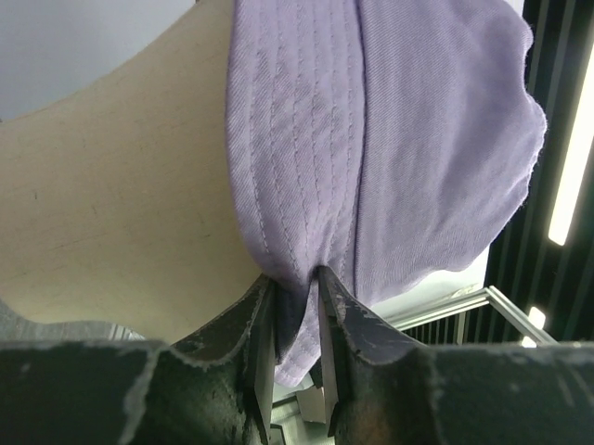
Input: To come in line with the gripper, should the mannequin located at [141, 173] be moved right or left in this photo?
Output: right
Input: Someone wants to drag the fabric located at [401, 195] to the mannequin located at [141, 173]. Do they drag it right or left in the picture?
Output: left
